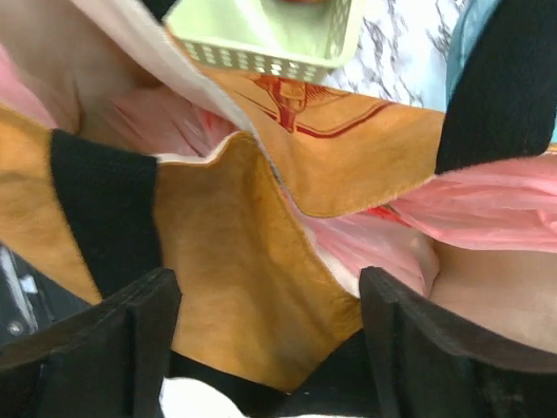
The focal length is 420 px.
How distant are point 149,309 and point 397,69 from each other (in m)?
0.37

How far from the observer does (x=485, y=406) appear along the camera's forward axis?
0.191 ft

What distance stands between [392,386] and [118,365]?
0.235 ft

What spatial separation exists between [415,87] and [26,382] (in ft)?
1.37

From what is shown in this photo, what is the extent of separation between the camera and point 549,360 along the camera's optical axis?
0.06 meters

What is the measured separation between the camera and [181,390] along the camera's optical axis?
15.77 inches

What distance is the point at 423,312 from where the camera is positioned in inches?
3.80

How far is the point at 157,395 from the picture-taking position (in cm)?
12.7

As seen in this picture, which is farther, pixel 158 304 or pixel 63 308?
pixel 63 308

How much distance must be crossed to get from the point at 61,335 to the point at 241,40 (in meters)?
0.36

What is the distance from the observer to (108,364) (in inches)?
3.63

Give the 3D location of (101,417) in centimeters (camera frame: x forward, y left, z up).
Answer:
(8.9, 3.9, -4.6)

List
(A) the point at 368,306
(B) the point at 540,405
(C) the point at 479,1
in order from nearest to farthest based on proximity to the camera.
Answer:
(B) the point at 540,405
(A) the point at 368,306
(C) the point at 479,1

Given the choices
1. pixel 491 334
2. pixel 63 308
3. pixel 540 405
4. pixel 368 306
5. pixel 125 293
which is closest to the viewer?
pixel 540 405

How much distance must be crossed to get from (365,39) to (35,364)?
413 millimetres

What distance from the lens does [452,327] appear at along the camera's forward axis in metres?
0.09

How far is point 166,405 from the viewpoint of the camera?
1.313ft

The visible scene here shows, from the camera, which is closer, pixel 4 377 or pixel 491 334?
pixel 4 377

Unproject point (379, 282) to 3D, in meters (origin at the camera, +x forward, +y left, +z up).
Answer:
(0.127, -0.031, -0.023)

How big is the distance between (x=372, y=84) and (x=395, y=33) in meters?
0.06

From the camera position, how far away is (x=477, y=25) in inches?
13.09

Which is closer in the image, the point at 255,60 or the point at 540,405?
the point at 540,405

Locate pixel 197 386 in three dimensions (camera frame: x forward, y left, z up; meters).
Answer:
(0.401, 0.079, -0.175)
